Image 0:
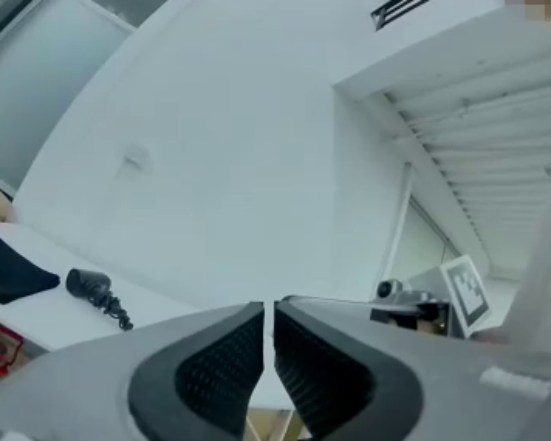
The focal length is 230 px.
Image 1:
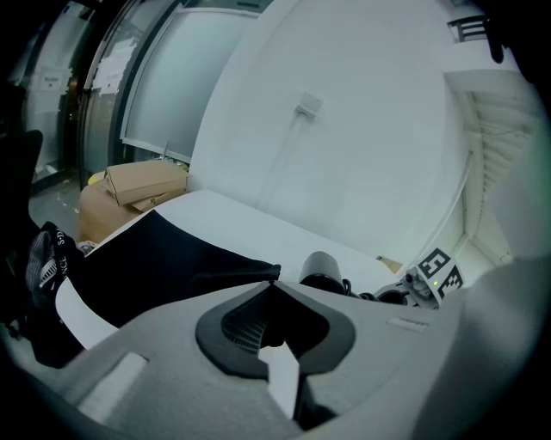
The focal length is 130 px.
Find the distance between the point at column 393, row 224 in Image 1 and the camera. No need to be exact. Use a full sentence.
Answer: The distance from the camera to the point at column 393, row 224 in Image 1 is 738 mm.
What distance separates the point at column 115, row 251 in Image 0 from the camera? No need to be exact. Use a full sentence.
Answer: The estimated depth of the point at column 115, row 251 in Image 0 from the camera is 904 mm.
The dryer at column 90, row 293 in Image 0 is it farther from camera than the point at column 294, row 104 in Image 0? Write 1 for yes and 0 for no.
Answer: 0
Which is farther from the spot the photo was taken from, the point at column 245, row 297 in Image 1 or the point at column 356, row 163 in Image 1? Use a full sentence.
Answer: Seen from the camera, of the point at column 245, row 297 in Image 1 and the point at column 356, row 163 in Image 1 the further one is the point at column 356, row 163 in Image 1.
